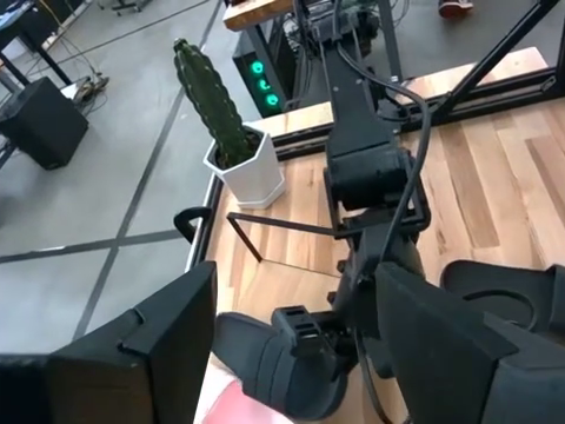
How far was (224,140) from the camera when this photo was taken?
739 millimetres

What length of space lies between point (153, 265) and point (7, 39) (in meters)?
2.920

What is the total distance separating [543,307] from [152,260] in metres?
2.010

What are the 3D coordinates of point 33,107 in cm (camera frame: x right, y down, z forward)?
(-207.7, -86.9, 307.9)

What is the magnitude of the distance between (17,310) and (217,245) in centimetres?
222.4

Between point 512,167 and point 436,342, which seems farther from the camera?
point 512,167

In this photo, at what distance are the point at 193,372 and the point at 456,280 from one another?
56.2 centimetres

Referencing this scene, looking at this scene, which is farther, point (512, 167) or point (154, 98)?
point (154, 98)

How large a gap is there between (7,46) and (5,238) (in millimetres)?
2112

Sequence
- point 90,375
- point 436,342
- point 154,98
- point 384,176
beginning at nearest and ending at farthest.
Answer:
point 90,375 < point 436,342 < point 384,176 < point 154,98

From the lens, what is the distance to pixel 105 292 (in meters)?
2.156

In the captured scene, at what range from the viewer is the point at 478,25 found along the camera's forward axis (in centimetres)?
244.0

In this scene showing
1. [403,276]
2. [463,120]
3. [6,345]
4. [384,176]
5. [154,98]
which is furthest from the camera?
[154,98]

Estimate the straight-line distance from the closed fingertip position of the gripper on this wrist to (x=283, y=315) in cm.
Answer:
28.0

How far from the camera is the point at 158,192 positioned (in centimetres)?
259.6

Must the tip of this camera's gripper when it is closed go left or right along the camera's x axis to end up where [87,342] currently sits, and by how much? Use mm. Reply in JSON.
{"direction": "left", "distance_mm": 38}

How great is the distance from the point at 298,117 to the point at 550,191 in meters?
0.580

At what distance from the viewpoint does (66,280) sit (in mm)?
2341

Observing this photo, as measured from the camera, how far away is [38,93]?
316.2cm

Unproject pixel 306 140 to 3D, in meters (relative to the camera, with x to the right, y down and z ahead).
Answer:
(0.057, -0.172, 0.927)

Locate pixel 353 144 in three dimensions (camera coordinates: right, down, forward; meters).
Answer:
(0.068, -0.065, 0.369)

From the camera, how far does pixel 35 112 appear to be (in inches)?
121.92

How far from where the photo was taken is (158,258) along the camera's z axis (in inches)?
85.87

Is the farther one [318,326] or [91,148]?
[91,148]

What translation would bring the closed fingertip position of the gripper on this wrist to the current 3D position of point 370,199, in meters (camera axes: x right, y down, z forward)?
(0.076, -0.031, 0.253)

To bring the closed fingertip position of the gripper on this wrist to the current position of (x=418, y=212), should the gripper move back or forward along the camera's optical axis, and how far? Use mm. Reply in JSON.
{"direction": "forward", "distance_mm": 221}

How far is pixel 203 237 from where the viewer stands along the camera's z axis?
0.833m
